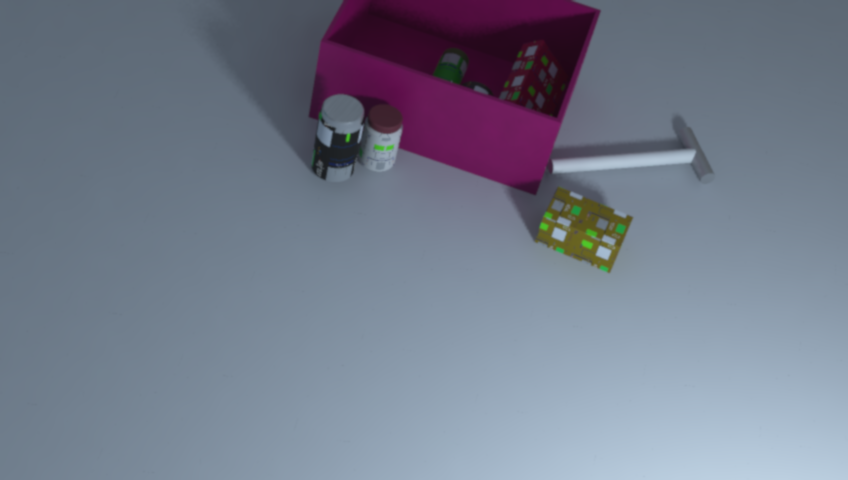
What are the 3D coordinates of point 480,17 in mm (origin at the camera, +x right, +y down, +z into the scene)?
(99, -388, 2654)

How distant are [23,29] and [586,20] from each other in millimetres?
949

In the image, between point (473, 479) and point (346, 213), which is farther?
point (346, 213)

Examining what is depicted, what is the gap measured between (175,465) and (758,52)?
1408 millimetres

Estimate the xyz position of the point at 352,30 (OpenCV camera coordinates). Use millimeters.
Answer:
(-123, -361, 2621)

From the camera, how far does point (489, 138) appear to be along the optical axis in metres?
2.444

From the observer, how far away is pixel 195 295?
224.8 cm

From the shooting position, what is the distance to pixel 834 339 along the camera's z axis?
241.0 centimetres

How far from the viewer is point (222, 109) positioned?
2.508 meters

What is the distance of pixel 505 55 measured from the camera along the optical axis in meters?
2.697

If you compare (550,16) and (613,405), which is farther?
(550,16)

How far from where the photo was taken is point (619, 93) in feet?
8.872

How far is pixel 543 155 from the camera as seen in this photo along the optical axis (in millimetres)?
2436

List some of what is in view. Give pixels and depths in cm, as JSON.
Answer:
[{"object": "hammer", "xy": [642, 159], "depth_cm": 257.1}, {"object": "box", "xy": [583, 229], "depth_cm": 238.2}]

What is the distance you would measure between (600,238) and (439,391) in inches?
14.78

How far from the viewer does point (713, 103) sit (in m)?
2.730

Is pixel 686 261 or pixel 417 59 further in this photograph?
pixel 417 59

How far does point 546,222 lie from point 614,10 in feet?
2.080
